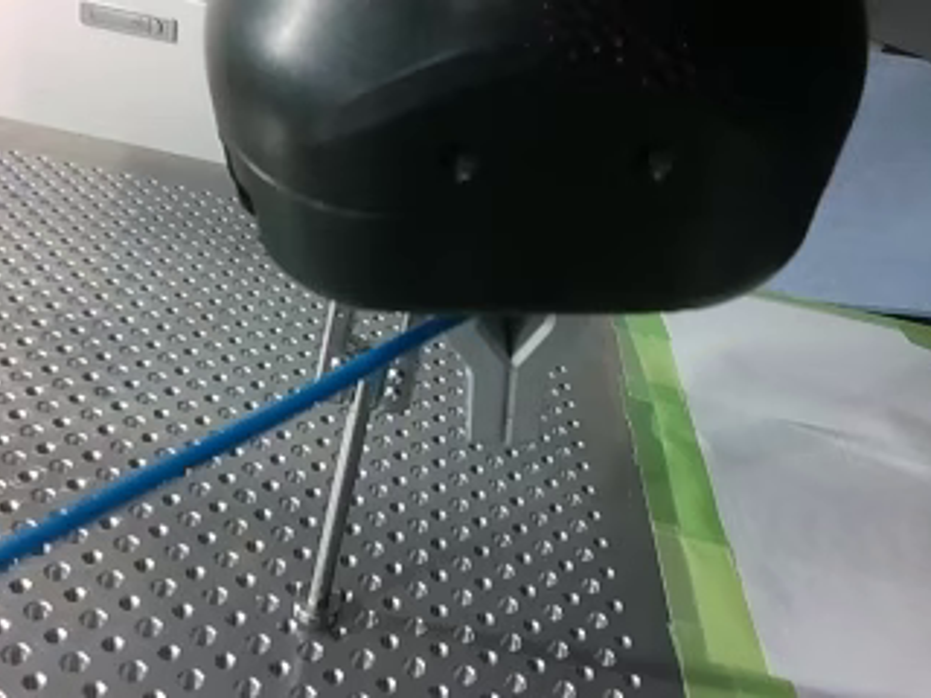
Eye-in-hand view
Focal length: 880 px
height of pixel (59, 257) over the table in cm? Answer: 0.0cm
